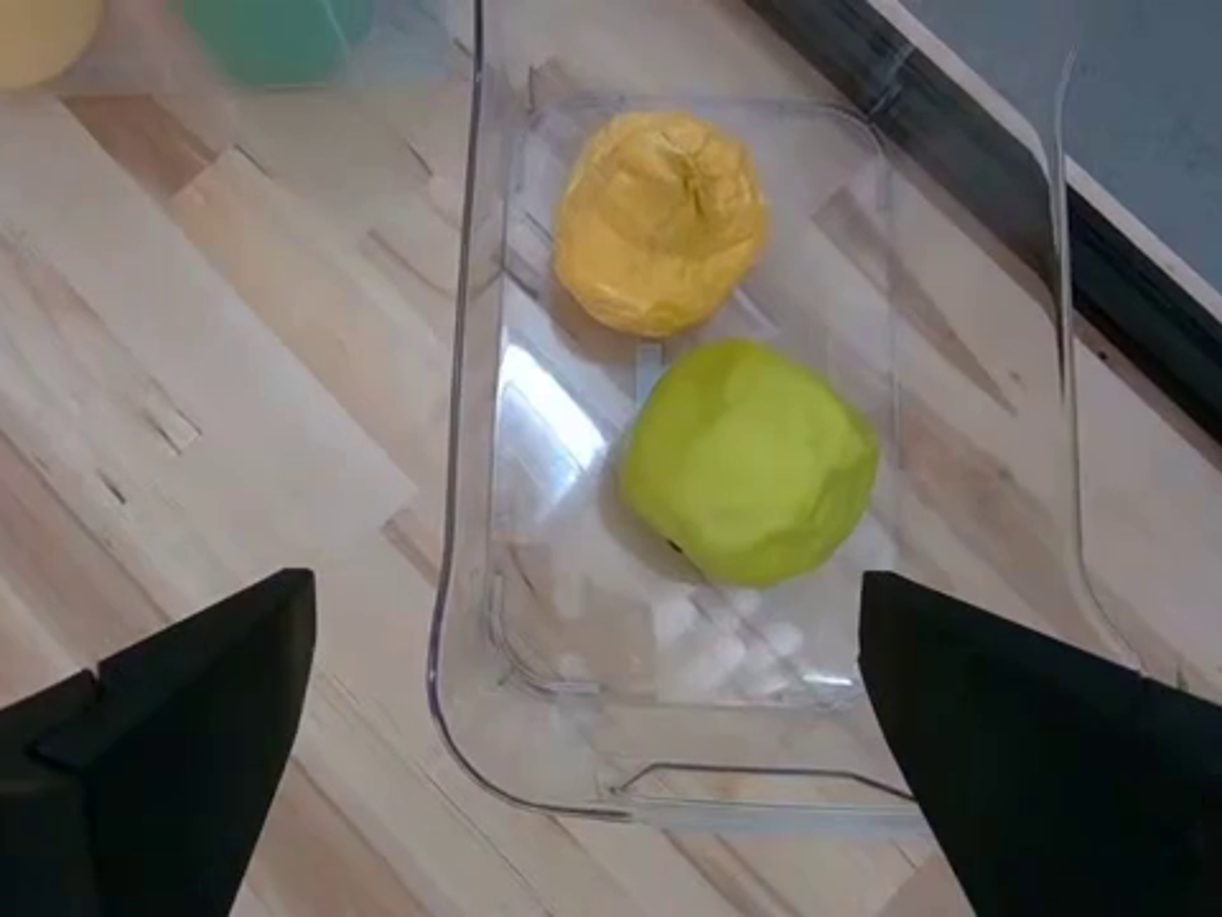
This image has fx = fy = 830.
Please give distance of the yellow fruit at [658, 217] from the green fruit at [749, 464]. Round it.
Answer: About 8 cm apart.
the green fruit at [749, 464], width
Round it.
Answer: About 7 cm across.
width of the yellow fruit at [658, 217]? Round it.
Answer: Probably around 6 cm.
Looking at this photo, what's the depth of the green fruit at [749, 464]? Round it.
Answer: Looks like 23 cm.
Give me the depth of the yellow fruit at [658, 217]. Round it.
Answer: The depth is 25 cm.
